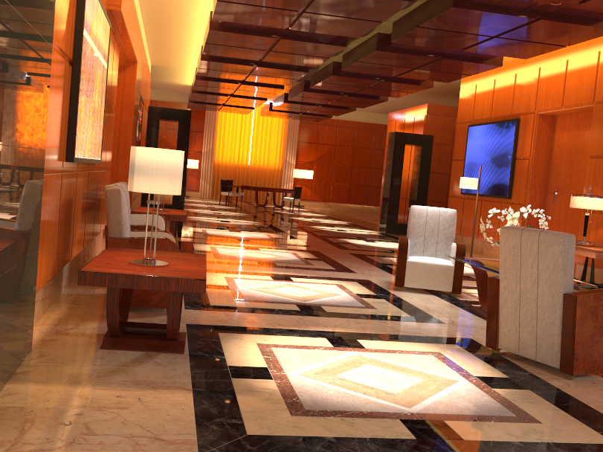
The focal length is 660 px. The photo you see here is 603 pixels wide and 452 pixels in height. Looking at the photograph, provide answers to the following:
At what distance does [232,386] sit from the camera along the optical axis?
360 centimetres

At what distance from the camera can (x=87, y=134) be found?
5600 mm

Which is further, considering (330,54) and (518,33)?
(330,54)

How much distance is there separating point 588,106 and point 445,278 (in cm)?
456

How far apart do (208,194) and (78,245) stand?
68.0ft

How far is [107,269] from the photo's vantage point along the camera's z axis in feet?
12.5

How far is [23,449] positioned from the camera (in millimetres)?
2578

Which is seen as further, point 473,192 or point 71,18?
point 473,192

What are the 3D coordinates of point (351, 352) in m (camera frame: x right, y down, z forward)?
(0.34, 0.87, 4.60)

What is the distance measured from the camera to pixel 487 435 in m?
3.27

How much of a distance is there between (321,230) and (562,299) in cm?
1092

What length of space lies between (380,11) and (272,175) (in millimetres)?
19268

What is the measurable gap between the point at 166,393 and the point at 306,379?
87 centimetres

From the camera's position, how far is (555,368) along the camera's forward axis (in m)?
4.71

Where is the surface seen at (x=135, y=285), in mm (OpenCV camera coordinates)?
(-947, 342, 3732)

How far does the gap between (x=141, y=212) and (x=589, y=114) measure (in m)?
7.18

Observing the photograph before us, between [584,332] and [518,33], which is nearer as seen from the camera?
[584,332]

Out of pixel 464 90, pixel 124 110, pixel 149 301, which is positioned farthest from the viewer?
pixel 464 90

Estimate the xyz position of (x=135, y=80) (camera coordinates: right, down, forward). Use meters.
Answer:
(-2.58, -2.26, 10.13)

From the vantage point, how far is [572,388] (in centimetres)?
425

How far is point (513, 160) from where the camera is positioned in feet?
39.5

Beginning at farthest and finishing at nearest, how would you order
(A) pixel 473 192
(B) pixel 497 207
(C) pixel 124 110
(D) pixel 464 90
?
(D) pixel 464 90, (A) pixel 473 192, (B) pixel 497 207, (C) pixel 124 110

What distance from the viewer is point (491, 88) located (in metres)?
13.2
